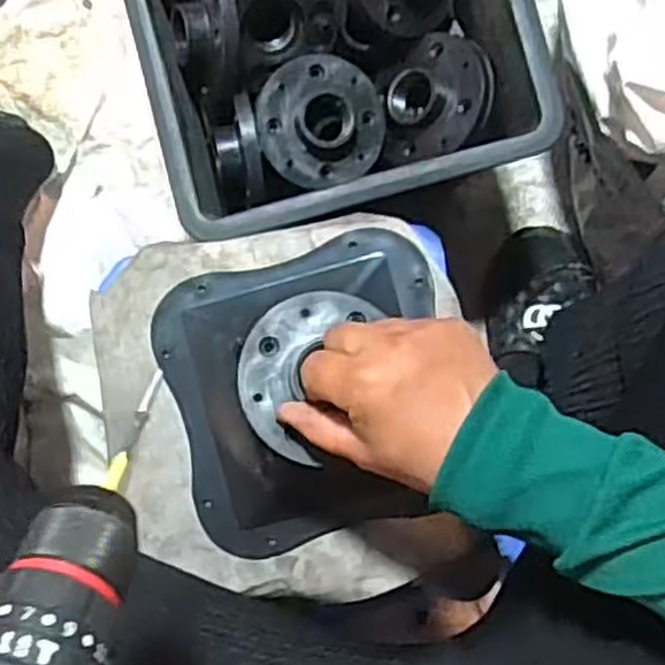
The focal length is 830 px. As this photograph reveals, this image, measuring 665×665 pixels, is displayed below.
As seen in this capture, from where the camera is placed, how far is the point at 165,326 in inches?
21.07

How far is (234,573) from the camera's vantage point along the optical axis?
1.747 ft

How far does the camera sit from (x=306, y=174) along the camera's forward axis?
0.608m

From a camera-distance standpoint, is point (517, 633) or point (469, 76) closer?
point (517, 633)

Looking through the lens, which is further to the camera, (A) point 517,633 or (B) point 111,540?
(A) point 517,633

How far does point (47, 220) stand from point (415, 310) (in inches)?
16.79

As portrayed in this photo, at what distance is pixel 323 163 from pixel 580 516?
343 mm

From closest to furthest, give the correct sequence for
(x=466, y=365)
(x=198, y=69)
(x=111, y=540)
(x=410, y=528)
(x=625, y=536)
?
(x=111, y=540) < (x=625, y=536) < (x=466, y=365) < (x=410, y=528) < (x=198, y=69)

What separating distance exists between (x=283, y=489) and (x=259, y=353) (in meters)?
0.118

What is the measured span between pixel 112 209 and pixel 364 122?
27.6cm

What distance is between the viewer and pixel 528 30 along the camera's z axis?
558 millimetres

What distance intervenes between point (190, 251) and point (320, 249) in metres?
0.086

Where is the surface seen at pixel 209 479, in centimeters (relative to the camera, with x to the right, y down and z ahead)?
(-8.0, 9.6, 53.3)

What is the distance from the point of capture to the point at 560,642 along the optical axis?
0.434 metres

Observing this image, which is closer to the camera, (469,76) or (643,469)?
(643,469)

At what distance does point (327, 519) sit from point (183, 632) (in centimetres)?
12.9

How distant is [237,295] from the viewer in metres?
0.535

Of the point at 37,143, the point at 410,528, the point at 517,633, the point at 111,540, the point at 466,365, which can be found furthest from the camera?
the point at 37,143

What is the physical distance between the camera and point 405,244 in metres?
0.533

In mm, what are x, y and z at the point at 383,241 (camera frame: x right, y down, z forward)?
(32, -58, 534)

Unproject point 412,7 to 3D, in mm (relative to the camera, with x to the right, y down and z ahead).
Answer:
(56, -234, 610)

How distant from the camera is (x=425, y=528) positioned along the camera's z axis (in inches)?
20.87

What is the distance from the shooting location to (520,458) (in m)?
0.373
